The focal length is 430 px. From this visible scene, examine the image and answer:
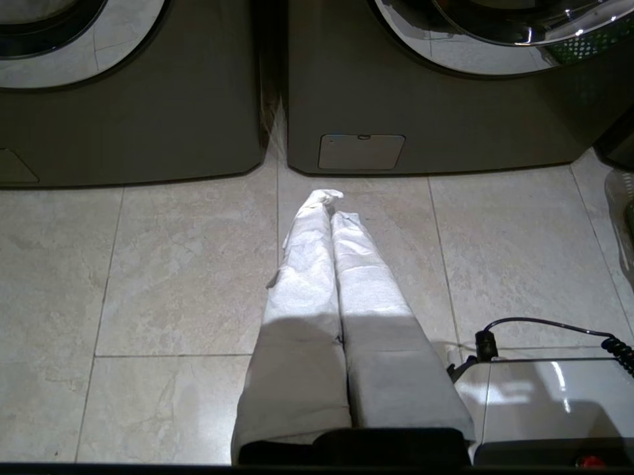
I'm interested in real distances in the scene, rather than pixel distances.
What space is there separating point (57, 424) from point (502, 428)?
74.3 cm

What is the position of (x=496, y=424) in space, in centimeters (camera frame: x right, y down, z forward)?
(21.8, 23.0, 53.4)

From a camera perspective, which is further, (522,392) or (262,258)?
(262,258)

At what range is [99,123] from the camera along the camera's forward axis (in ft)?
2.532

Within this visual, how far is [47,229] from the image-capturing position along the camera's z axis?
921mm

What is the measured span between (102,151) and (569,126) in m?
0.952

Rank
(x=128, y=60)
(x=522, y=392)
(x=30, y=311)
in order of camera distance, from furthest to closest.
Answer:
(x=30, y=311) > (x=128, y=60) > (x=522, y=392)

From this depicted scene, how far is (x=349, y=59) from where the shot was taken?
695 mm

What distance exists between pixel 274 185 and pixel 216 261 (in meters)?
0.227

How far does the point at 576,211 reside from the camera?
99.5 centimetres

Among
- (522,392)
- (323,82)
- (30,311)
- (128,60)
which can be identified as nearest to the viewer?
(522,392)

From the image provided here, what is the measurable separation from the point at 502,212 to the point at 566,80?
30.3 cm

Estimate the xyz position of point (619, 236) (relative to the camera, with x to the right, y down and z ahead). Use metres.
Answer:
(0.655, -0.002, 0.970)

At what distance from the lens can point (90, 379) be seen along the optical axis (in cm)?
78.3

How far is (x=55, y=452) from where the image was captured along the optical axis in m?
0.725

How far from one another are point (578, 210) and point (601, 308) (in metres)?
0.228

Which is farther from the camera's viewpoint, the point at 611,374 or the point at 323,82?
the point at 323,82

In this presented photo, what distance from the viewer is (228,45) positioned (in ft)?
2.208

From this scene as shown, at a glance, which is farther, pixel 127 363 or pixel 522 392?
pixel 127 363

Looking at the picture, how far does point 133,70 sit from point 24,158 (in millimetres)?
364

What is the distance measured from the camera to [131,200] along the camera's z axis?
963mm

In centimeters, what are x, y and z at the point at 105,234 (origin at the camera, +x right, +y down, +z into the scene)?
(-47.4, -0.8, 92.2)

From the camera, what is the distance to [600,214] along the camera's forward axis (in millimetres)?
995
